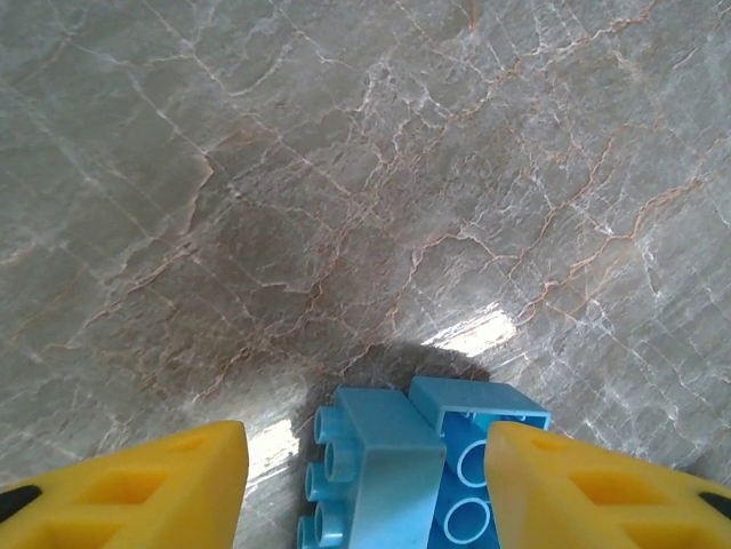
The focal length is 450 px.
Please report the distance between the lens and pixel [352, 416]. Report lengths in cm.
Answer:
10.6 cm
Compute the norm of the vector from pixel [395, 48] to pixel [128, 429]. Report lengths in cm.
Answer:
11.6 cm
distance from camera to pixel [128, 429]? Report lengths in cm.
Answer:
11.1 cm
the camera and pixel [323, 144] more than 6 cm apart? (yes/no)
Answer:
yes
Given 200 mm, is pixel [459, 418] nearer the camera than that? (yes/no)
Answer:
yes
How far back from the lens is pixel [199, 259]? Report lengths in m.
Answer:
0.109 m
